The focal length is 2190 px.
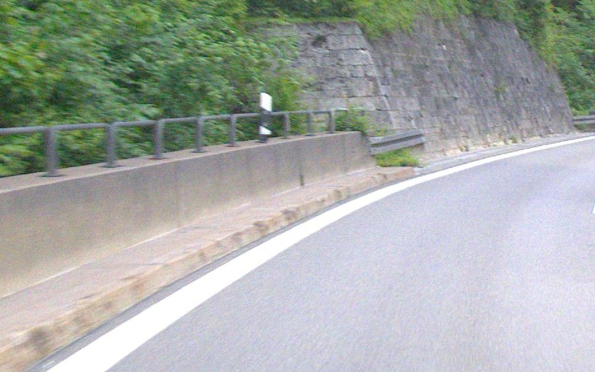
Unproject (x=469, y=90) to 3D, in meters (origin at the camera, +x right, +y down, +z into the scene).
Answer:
(4.50, -2.48, 57.19)

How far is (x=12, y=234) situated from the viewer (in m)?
14.6

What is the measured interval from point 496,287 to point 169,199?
4011 mm

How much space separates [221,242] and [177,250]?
1.09 metres

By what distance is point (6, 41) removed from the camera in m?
31.6

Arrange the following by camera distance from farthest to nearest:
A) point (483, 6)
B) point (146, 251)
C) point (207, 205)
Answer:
1. point (483, 6)
2. point (207, 205)
3. point (146, 251)

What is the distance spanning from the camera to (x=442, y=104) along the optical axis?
5187cm

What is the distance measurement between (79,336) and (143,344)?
61 cm

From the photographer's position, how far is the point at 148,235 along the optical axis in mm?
19759

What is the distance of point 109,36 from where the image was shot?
32.5m

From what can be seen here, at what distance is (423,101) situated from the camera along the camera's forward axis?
49497 millimetres

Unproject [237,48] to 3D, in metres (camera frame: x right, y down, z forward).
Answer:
(-1.17, -2.66, 42.84)

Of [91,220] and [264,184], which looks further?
[264,184]

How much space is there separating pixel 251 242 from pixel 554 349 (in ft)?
25.9

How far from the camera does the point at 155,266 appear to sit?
17.7m

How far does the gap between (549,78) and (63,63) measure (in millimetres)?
45397

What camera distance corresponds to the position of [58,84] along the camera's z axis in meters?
31.3

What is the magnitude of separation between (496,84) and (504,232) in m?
37.1

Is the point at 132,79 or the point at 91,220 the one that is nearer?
the point at 91,220

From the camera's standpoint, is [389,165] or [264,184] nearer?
[264,184]

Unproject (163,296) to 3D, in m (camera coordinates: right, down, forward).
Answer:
(-0.99, 0.82, 16.33)

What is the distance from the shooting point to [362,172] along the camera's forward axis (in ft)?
122

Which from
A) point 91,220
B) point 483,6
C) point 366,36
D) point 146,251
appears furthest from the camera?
point 483,6
